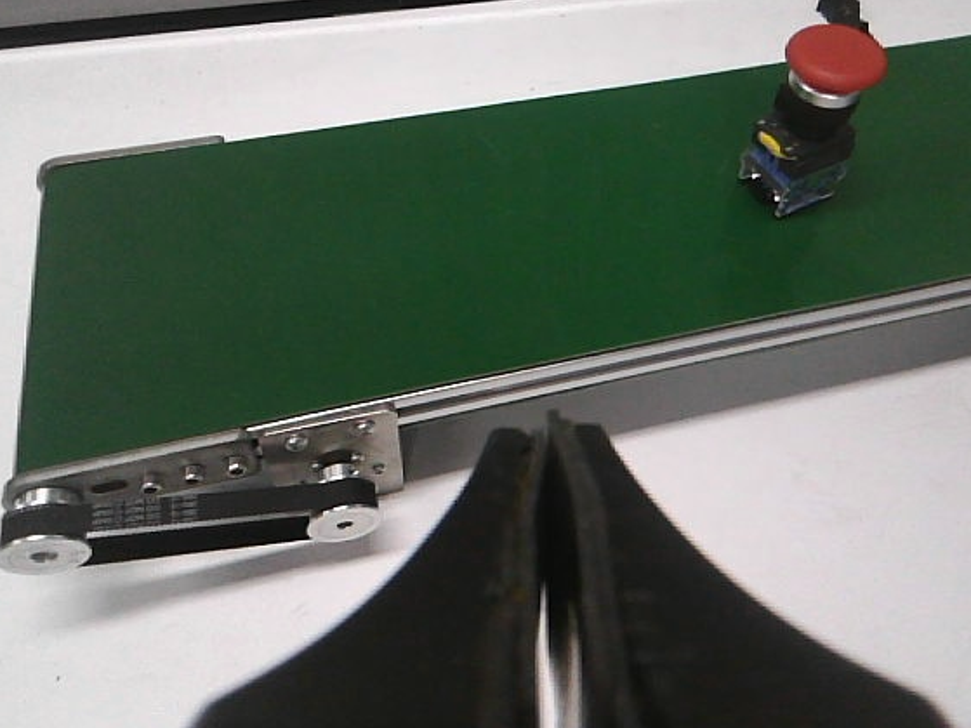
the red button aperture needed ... 3.6 centimetres
